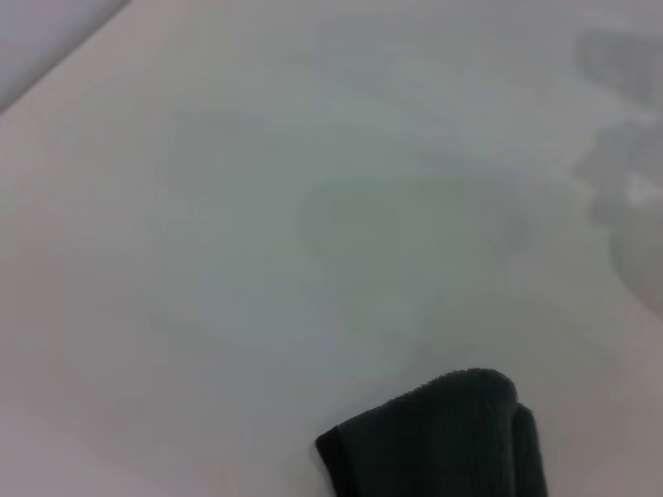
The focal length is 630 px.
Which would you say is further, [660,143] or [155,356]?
[660,143]

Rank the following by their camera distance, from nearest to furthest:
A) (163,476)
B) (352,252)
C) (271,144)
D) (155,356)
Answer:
(163,476) < (155,356) < (352,252) < (271,144)

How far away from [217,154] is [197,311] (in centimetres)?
8.5

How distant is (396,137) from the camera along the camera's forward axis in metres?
0.305

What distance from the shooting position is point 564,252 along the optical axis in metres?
0.266

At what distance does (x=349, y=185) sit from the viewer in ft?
0.939

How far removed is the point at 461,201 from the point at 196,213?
0.117m

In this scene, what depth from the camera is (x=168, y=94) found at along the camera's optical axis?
321mm

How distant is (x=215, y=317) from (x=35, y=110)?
153 millimetres

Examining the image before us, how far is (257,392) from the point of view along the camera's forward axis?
22.6 cm

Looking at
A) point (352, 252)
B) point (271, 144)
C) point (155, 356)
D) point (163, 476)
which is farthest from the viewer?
point (271, 144)

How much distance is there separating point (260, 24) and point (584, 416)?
26.3 centimetres

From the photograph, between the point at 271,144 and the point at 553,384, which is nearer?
the point at 553,384

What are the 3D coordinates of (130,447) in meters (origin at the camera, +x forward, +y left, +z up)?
(0.214, 0.065, -0.066)

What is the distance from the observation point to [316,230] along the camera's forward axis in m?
0.271

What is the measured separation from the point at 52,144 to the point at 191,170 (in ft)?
0.223

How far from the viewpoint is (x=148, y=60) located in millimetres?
337

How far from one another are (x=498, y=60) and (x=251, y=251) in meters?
0.179

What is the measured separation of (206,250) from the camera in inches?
10.38

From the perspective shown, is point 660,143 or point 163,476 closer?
point 163,476

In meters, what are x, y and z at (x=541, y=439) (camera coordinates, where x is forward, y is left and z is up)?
(0.218, -0.074, -0.065)

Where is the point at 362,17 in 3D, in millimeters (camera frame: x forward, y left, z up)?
(363, -21, 134)

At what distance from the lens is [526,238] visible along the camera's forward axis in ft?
0.884
